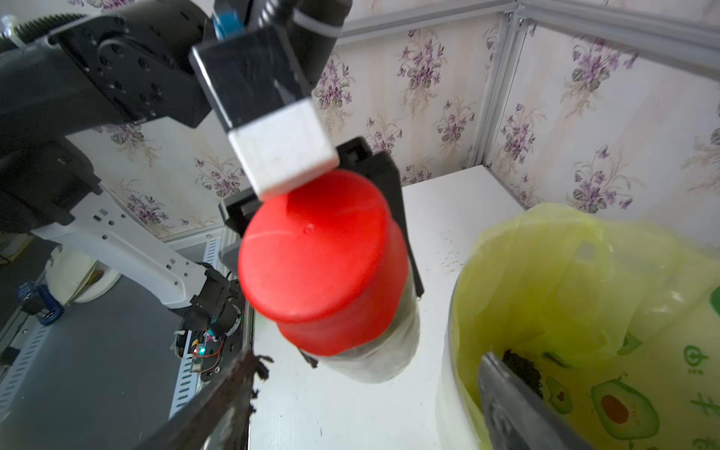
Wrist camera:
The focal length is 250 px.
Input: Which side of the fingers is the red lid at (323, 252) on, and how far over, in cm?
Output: left: 1.3 cm
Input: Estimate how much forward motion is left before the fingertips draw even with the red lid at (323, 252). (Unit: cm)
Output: 0.5 cm
